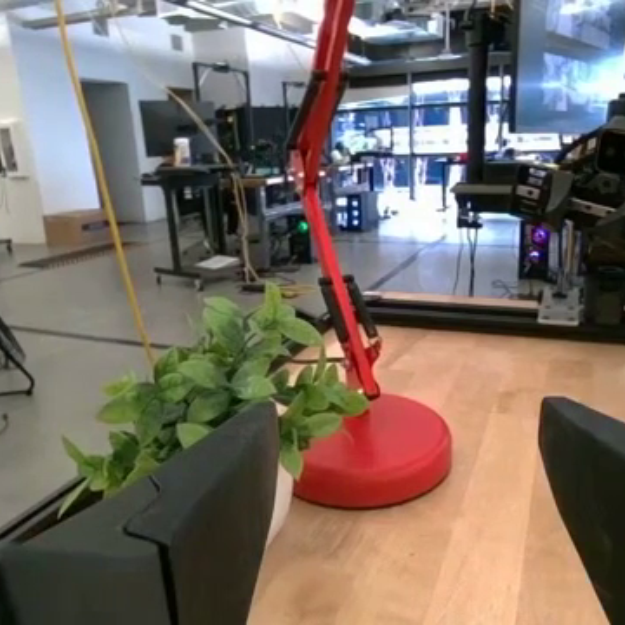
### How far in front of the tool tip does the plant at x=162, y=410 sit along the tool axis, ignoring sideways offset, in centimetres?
15.5

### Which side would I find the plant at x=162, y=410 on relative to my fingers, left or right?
left

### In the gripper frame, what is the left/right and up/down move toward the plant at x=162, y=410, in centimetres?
10.8 left / 8.6 down

